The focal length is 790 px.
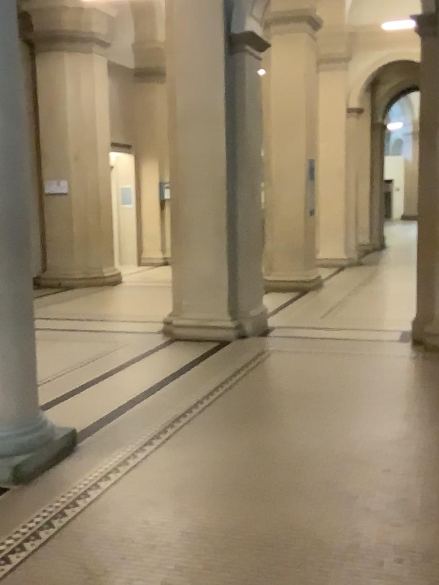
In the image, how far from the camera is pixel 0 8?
4254mm

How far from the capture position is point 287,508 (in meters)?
3.85

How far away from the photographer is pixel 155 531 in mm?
3626

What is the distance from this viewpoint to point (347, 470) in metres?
4.34

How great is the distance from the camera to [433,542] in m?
3.47

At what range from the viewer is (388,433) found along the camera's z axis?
4.92 meters

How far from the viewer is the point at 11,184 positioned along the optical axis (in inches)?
172

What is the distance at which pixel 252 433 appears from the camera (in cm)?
499

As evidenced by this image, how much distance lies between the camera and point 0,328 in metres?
4.43
